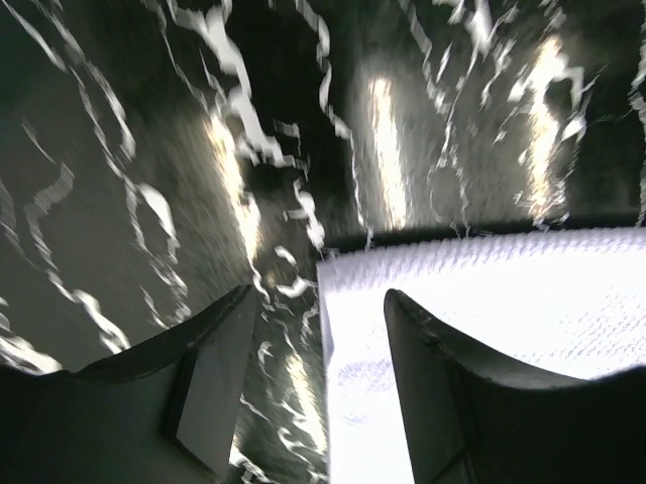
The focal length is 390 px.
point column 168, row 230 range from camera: 0.190 metres
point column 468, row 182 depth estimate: 0.187 metres
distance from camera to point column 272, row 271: 0.205 metres
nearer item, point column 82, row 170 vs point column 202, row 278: point column 82, row 170
